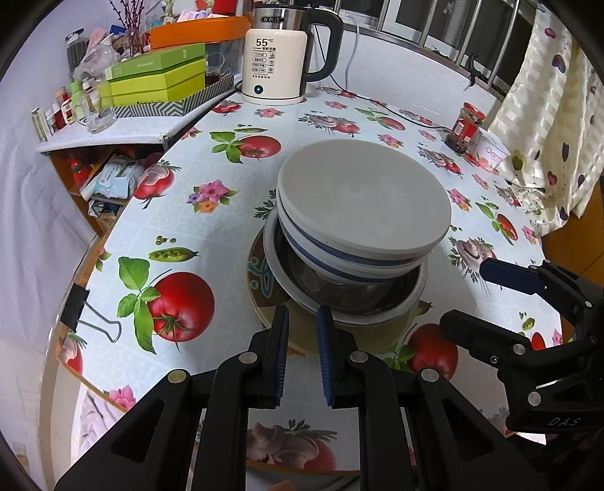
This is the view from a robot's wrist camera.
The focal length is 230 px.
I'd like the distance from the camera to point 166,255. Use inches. Its depth is about 8.2 inches.
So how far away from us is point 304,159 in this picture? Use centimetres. It's roughly 14.3 centimetres from the lens.
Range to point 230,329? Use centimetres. It's 18.0 centimetres away.
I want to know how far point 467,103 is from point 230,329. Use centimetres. Roughly 65.7 centimetres in a straight line.
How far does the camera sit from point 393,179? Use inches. The depth is 5.8 inches.
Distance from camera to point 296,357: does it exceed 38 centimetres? No.
